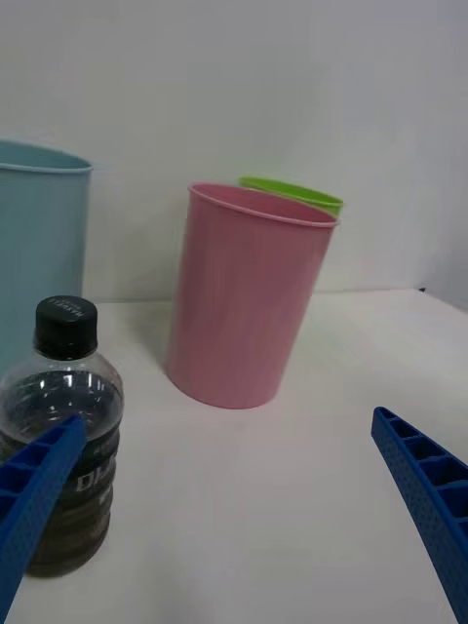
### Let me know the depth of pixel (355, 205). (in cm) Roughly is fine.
Roughly 78 cm.

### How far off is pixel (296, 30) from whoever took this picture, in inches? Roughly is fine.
Roughly 22 in.

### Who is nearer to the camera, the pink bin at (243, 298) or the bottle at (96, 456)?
The bottle.

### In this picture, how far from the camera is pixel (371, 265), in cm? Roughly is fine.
Roughly 90 cm.

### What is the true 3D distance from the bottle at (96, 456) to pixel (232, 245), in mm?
Roughly 214 mm.

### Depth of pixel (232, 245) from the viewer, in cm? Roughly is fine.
Roughly 35 cm.

